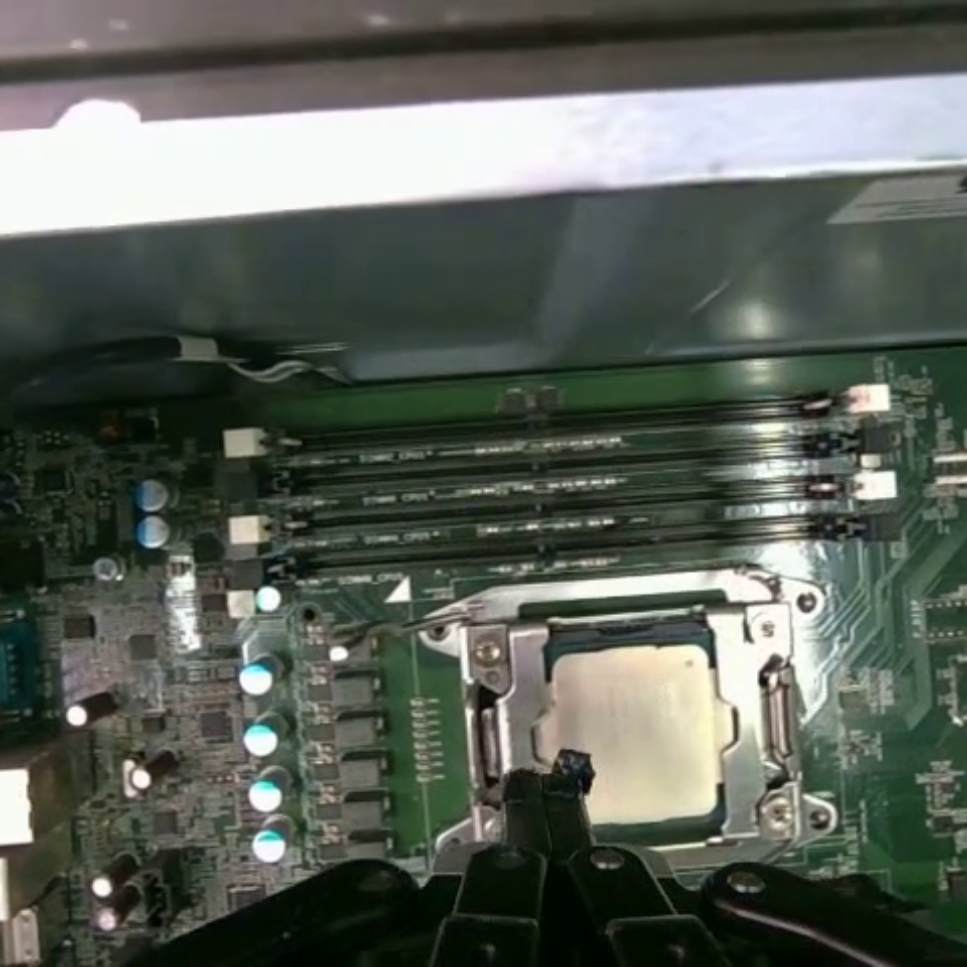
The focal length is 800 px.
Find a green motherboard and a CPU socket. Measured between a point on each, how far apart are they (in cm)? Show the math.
Green motherboard: at (242, 569), depth ≈ 18.6 cm
CPU socket: at (653, 673), depth ≈ 19.8 cm
Gap in the image plane ≈ 10.2 cm
Depth gap = 19.8 − 18.6 = 1.2 cm
Straight-line distance = √(gap in the image plane² + depth gap²) = √(10.2² + 1.2²) = 10.3 cm
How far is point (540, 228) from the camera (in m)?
0.10
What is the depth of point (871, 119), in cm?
5.5
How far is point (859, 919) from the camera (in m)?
0.10
